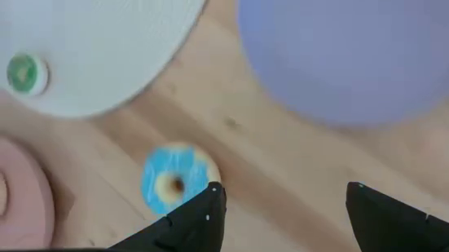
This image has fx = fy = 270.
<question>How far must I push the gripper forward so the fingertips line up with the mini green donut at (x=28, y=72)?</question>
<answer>22.9 cm</answer>
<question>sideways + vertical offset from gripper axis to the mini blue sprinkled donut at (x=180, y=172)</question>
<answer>8.6 cm to the left / 5.4 cm down</answer>
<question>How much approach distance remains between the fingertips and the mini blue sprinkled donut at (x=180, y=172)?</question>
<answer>13.0 cm</answer>
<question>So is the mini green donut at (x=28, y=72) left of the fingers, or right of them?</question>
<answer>left</answer>
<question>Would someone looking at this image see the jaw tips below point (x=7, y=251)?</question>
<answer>no</answer>
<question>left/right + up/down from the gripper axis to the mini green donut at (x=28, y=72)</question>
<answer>28.9 cm to the left / 3.0 cm up</answer>
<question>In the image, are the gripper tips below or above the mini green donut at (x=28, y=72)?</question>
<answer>below</answer>
